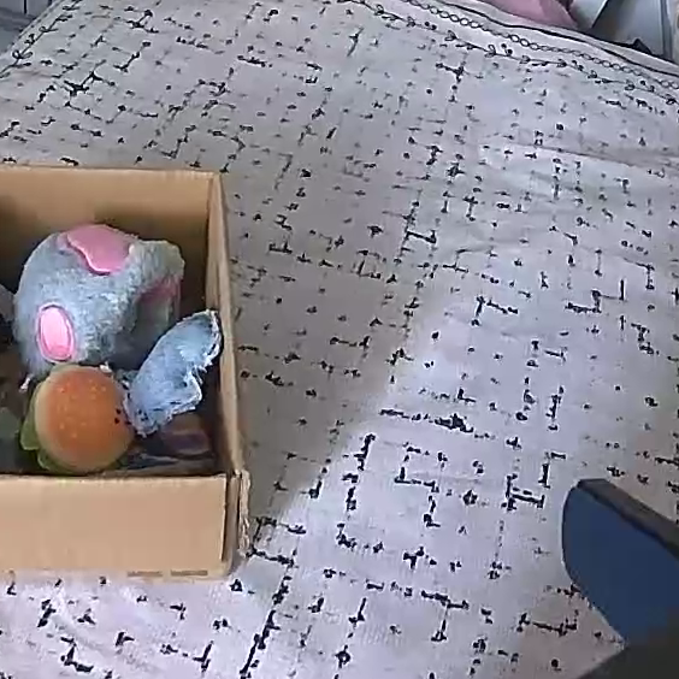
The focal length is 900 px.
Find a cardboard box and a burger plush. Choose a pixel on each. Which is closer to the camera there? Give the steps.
Cardboard box: pixel (54, 525), depth ≈ 35.9 cm
Burger plush: pixel (78, 419), depth ≈ 40.6 cm
Depths: 35.9 < 40.6
Closer: cardboard box
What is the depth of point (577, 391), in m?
0.525
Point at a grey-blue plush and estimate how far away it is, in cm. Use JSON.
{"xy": [96, 290], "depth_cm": 43.8}
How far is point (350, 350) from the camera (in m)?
0.537
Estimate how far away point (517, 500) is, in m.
0.463
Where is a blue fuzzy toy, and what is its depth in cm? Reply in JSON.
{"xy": [177, 371], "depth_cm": 40.5}
